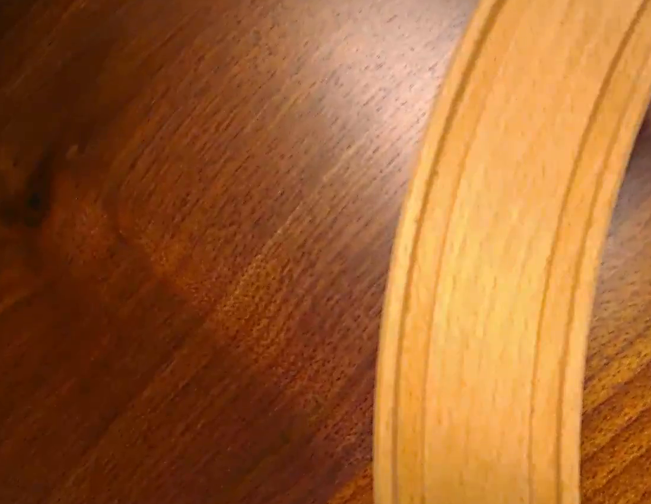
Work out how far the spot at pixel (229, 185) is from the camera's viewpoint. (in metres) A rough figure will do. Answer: 0.17 m
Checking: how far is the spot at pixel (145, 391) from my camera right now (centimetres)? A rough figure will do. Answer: 17 cm
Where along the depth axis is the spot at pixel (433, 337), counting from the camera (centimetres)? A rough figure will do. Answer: 11 cm
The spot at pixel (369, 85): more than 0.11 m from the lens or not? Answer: Yep
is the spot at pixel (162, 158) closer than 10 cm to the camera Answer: Nope
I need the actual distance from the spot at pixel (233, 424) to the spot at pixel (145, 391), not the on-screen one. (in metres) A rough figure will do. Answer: 0.03 m
